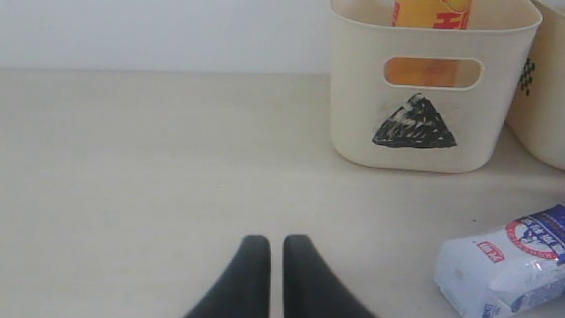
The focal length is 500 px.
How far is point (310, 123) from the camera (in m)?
0.578
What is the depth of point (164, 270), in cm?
37.9
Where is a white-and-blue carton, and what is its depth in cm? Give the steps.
Location: (520, 261)
Opposite edges: (508, 223), (535, 305)
Apparent size = sqrt((535 - 508)^2 + (305 - 223)^2) = 86 px
Real size ≈ 5.6 cm
Distance from the camera = focal length * real size / apparent size = 500 * 5.6 / 86 = 32.6 cm
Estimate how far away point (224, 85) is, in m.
0.666
